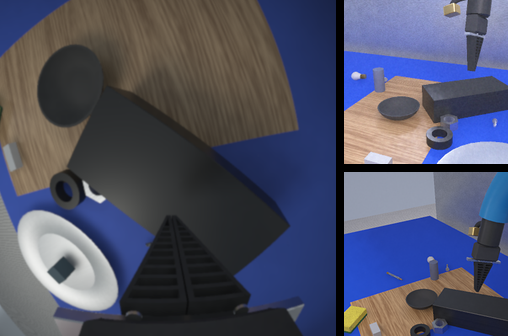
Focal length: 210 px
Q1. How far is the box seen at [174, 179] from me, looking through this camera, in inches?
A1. 6.9

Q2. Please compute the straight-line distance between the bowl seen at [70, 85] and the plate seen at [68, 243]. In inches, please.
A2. 9.7

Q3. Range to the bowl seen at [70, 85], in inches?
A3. 9.2

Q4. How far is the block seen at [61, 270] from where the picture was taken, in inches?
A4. 11.5

